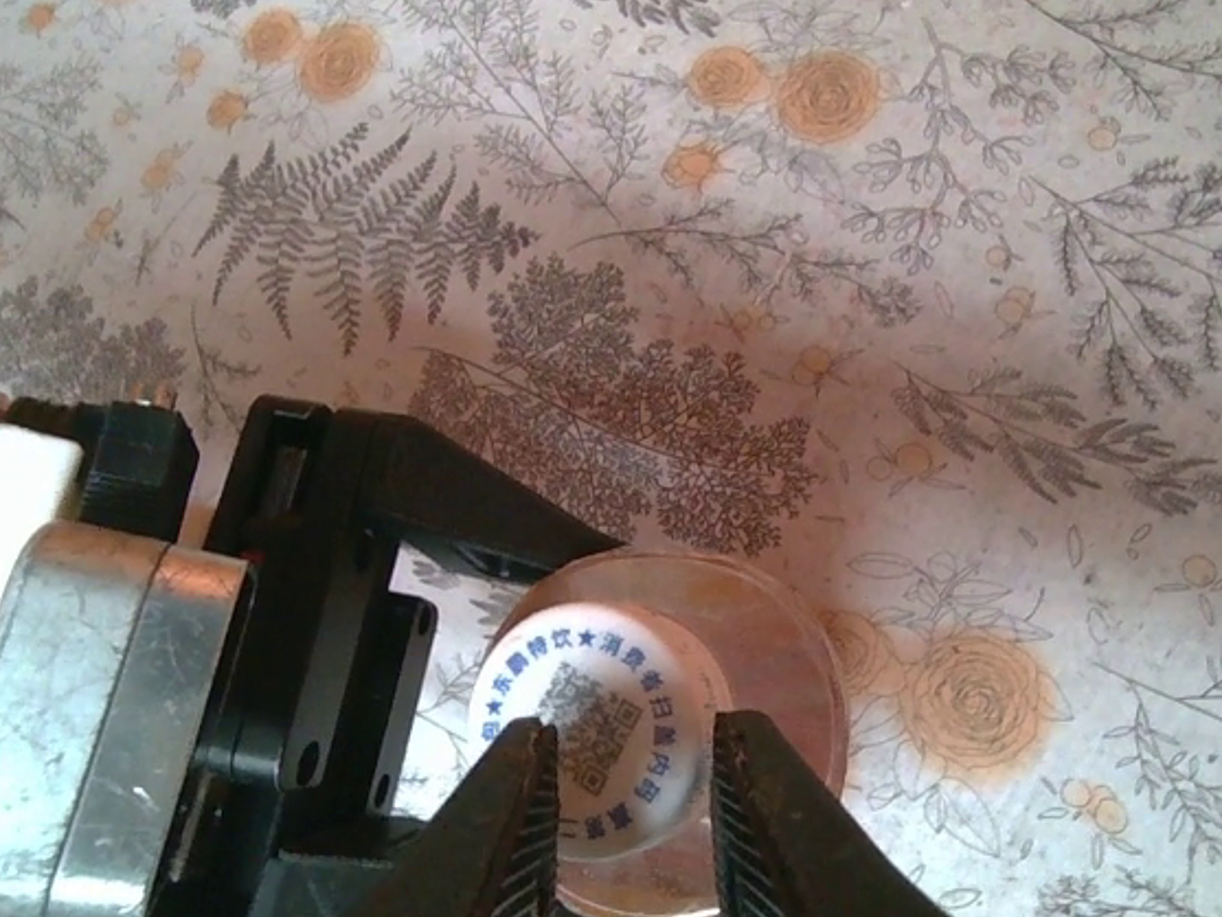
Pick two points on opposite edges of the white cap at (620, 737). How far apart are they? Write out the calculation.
True size ≈ 3.2 cm
Edges: (525, 618), (687, 820)
Apparent size = √((687 − 525)² + (820 − 618)²) = 259 px
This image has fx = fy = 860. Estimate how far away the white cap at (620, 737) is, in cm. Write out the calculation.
Depth = focal length × true size ÷ apparent size = 860 × 3.2 ÷ 259 = 10.6 cm
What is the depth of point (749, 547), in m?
0.287
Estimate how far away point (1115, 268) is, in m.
0.280
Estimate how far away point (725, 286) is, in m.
0.310
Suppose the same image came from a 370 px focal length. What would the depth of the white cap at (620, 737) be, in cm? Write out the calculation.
Depth = focal length × true size ÷ apparent size = 370 × 3.2 ÷ 259 = 4.6 cm
